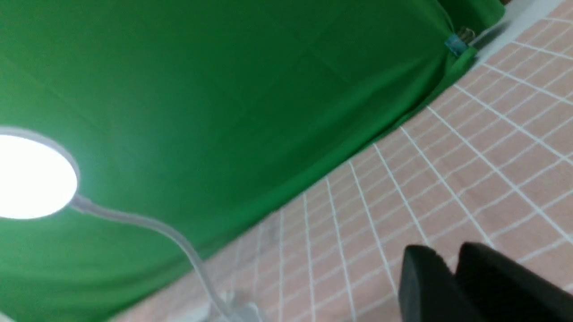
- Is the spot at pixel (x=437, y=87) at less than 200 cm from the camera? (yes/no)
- yes
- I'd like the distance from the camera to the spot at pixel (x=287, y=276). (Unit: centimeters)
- 56.6 cm
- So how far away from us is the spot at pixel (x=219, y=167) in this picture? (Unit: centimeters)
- 70.3 cm
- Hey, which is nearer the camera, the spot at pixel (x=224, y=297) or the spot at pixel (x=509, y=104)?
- the spot at pixel (x=509, y=104)
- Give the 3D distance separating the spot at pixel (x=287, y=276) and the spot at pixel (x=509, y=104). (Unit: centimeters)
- 36.4 cm
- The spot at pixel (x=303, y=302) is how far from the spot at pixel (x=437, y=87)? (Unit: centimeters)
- 40.2 cm
